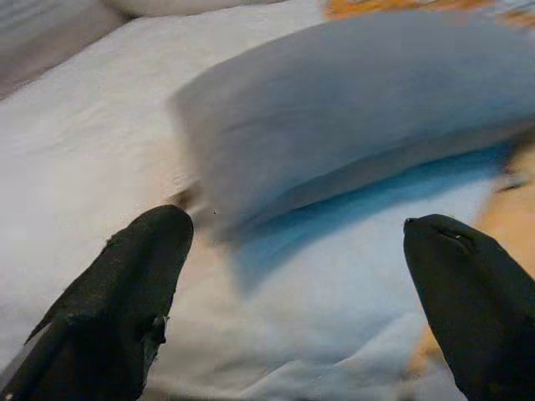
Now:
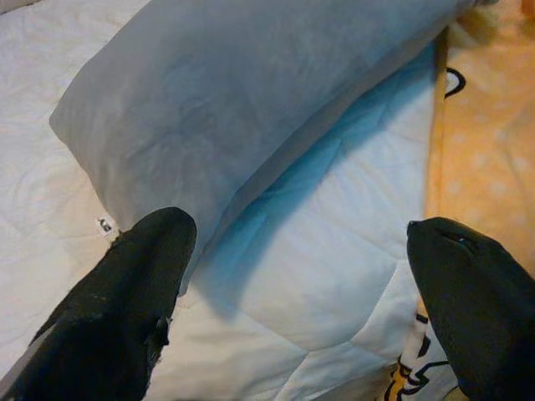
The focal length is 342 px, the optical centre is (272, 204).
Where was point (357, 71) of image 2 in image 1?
[426, 135]
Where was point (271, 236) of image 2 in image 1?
[301, 246]
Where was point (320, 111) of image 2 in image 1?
[383, 156]
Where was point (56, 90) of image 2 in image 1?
[176, 80]
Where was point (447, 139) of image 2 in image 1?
[490, 223]
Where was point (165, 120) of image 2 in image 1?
[259, 113]
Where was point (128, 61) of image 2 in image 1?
[249, 64]
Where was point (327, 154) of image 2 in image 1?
[376, 199]
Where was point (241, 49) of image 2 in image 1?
[336, 83]
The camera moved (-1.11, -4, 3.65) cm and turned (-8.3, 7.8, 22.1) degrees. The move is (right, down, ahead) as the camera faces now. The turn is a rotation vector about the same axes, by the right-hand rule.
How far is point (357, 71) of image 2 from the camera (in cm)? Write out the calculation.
Same point in image 1: (426, 135)
Lens distortion: small
Without the rotation = (426, 135) rotated by (8.3, -7.8, -22.1) degrees = (334, 42)
Disparity in y = 42 - 71 = -29 px
Pixels from centre = 42 - 204 = -162 px
Depth = (focal length × move down - pixels from centre × move ahead) / disparity = (342 × (-4) - (-162) × 3.65) / (-29) = (-1368 - (-591.3)) / (-29) = -776.7 / (-29) = 26.8 cm
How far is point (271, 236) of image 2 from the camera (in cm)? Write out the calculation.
Same point in image 1: (301, 246)
Lens distortion: small
Without the rotation = (301, 246) rotated by (8.3, -7.8, -22.1) degrees = (260, 192)
Disparity in y = 192 - 236 = -44 px
Pixels from centre = 192 - 204 = -12 px
Depth = (focal length × move down - pixels from centre × move ahead) / disparity = (342 × (-4) - (-12) × 3.65) / (-44) = (-1368 - (-43.8)) / (-44) = -1324.2 / (-44) = 30.1 cm
